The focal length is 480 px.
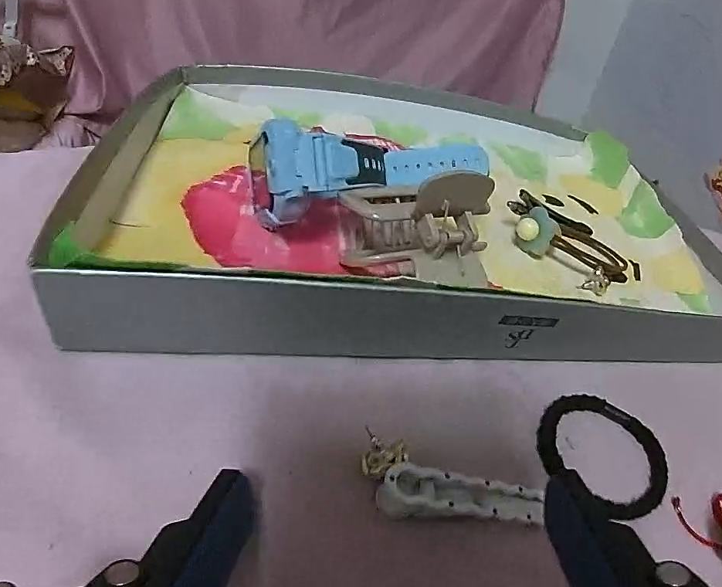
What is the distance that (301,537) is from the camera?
0.112 m

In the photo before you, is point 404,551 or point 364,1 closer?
point 404,551

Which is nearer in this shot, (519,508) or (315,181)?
(519,508)

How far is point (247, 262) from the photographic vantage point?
7.48 inches

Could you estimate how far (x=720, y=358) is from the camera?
20.6cm

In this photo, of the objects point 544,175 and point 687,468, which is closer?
point 687,468

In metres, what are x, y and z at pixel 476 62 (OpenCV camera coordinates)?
(0.293, -0.623, 1.134)

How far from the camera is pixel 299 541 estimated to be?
111 mm

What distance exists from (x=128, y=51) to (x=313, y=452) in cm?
120.2

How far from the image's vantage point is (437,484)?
0.127 m

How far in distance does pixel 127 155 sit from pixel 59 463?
167 millimetres

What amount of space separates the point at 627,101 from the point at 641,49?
0.168 meters

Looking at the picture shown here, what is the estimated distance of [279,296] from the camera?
0.138 metres

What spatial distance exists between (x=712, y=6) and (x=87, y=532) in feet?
4.533

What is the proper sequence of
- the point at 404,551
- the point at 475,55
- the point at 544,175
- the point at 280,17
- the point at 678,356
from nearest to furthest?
the point at 404,551 < the point at 678,356 < the point at 544,175 < the point at 280,17 < the point at 475,55

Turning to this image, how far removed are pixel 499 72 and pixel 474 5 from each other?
0.675 ft

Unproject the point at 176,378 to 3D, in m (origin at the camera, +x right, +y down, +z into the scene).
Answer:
(-0.060, 0.026, 0.143)

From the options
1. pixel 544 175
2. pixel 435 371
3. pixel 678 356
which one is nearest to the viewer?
pixel 435 371

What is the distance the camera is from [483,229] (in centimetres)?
25.0

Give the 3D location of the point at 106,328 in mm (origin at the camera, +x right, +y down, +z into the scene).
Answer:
(-82, 9, 137)

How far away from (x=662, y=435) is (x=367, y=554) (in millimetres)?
136

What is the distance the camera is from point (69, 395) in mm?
129

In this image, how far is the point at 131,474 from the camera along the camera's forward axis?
115 millimetres
